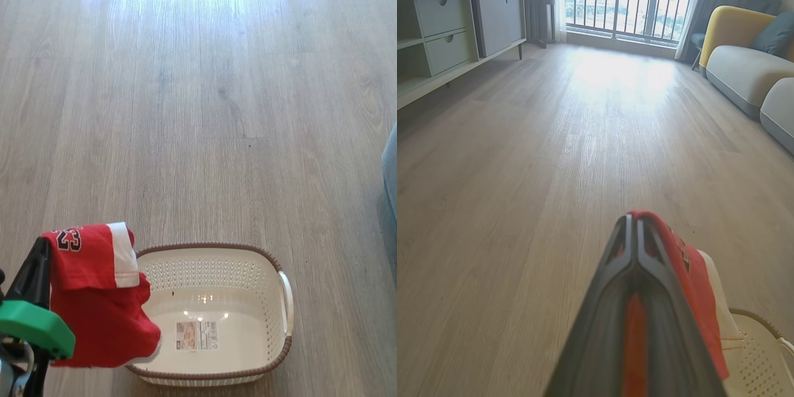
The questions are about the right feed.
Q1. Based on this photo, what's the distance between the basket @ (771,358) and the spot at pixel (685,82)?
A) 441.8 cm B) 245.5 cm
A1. B

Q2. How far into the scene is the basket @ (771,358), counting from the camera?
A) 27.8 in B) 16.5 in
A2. B

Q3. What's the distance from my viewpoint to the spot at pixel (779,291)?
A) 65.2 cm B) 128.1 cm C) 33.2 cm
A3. A

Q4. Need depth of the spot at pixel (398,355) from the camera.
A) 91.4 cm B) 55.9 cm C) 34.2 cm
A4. B

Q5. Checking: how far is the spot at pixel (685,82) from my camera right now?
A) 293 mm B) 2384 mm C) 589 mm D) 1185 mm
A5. B

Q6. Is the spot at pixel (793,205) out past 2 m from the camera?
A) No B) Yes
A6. A

